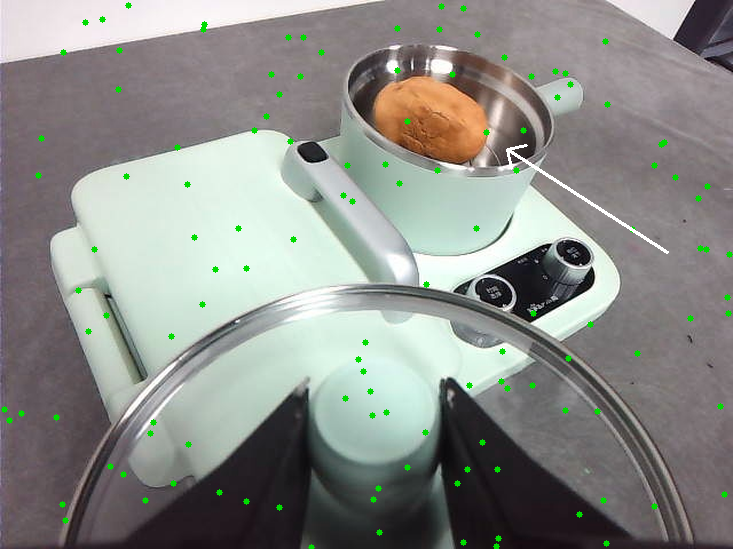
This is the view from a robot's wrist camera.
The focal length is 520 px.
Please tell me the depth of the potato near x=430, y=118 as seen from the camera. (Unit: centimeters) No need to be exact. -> about 37 cm
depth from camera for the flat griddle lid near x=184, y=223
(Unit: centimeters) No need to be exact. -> about 34 cm
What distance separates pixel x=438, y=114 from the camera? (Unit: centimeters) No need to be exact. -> about 37 cm
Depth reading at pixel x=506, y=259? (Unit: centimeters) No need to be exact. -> about 41 cm
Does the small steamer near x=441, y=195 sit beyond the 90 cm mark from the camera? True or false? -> false
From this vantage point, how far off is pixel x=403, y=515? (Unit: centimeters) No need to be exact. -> about 11 cm
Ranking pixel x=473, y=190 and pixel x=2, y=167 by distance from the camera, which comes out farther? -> pixel x=2, y=167
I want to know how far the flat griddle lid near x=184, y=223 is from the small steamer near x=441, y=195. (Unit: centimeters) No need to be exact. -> about 17 cm
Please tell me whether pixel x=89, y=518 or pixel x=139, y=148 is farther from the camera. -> pixel x=139, y=148
